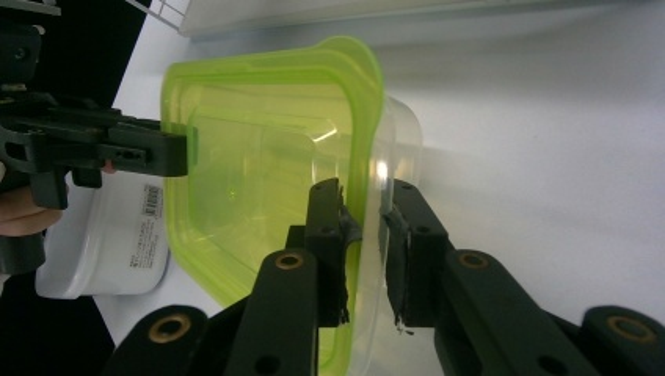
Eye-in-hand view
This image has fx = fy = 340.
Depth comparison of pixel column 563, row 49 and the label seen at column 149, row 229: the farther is the label seen at column 149, row 229.
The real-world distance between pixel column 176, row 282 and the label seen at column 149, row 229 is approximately 2 inches.
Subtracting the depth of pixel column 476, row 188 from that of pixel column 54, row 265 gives 5 inches.
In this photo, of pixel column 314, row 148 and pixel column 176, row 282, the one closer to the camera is pixel column 314, row 148.
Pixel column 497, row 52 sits 6 inches from the camera.
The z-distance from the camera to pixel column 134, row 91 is 18 inches.
